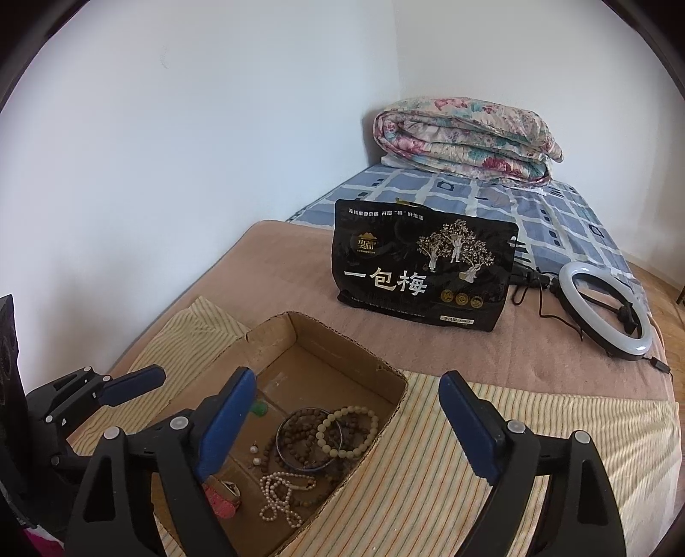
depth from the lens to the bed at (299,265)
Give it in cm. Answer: Its depth is about 47.3 centimeters.
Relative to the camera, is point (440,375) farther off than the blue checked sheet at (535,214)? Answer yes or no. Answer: no
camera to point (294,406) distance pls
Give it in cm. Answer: Somewhere near 26.8 centimeters.
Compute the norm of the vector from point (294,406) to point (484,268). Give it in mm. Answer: 273 millimeters
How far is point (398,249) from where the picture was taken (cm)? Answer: Approximately 32.7 centimeters.
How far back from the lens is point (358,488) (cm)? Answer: About 20.3 centimeters from the camera.
